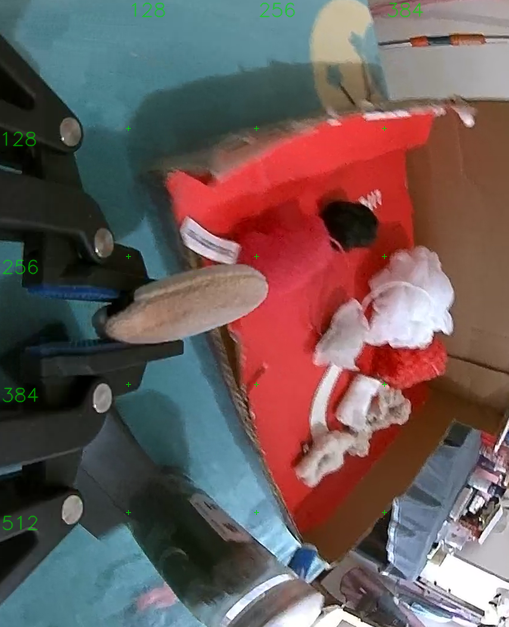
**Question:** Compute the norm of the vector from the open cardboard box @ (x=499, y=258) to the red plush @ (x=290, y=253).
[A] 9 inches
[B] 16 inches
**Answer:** A

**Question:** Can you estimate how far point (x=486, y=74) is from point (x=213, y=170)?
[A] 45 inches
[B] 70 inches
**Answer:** A

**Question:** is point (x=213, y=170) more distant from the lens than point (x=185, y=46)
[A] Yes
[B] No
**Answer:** B

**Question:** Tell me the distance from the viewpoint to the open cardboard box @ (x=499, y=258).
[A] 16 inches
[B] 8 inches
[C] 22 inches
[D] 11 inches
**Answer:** D

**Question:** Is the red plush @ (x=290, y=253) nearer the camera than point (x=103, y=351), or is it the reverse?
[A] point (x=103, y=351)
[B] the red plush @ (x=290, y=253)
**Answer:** A

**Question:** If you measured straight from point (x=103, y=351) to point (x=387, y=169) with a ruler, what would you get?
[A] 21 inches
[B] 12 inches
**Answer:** B

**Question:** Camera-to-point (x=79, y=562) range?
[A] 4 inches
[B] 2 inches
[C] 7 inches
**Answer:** C

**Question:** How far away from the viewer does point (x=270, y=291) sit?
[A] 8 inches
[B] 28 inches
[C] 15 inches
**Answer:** A

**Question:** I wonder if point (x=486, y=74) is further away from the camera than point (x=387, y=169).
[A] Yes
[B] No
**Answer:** A

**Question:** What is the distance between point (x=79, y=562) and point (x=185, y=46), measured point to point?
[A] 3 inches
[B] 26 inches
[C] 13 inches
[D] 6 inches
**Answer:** C

